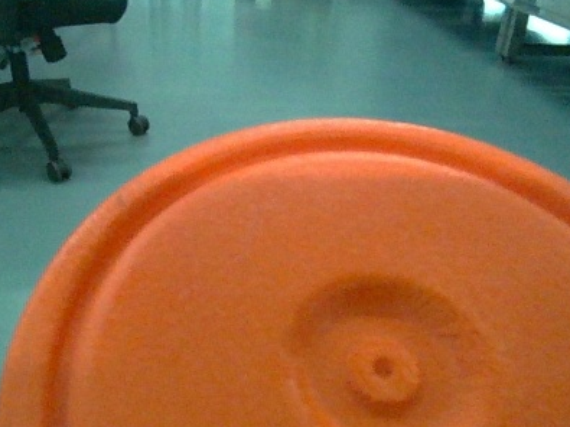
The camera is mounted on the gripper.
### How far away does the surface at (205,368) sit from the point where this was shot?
7.4 cm

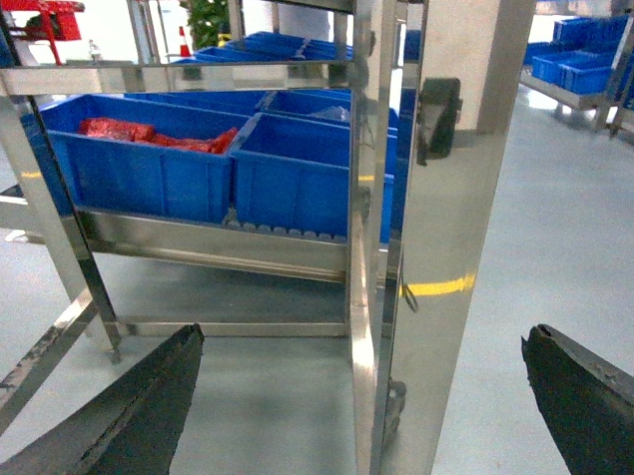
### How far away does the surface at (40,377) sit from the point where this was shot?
69.8 cm

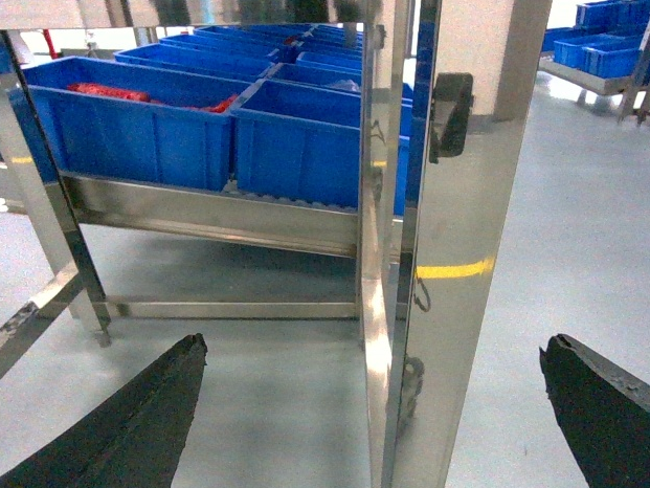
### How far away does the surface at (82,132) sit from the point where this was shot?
83.4 cm

